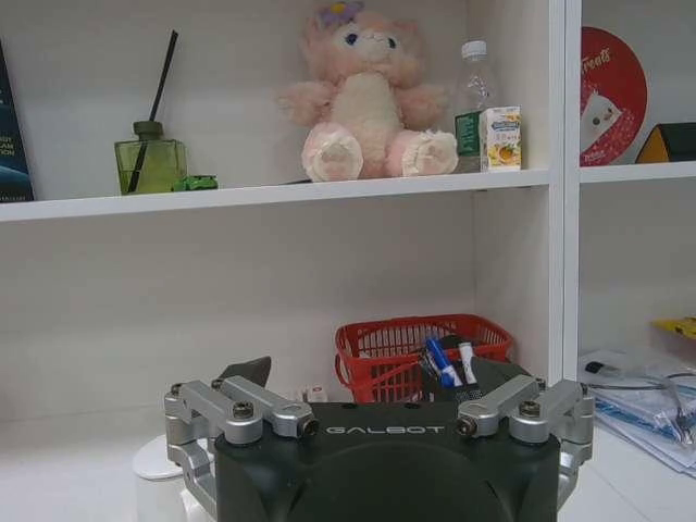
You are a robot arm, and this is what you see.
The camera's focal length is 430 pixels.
distance from camera to point 286,289 in cm? Format: JSON
Answer: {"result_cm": 72.5}
Tell which is farther away: point 175,125 or point 360,131. Format: JSON
Answer: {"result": "point 175,125"}
Work out how far point 639,330 is from the camera's viewpoint. Give it in cm. Format: JSON
Answer: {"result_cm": 80.4}
What distance separates point 461,360 from the camera in cm? Format: JSON
Answer: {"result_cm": 56.0}
Where along the depth axis is point 375,67, counting from the camera in cm? Format: JSON
Answer: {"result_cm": 59.0}
How far from the camera would you say point 33,144 is in cm? Format: JSON
Answer: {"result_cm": 65.0}
Any idea how far point 175,125 is from point 375,67 in cm? Format: JSON
Answer: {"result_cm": 32.5}
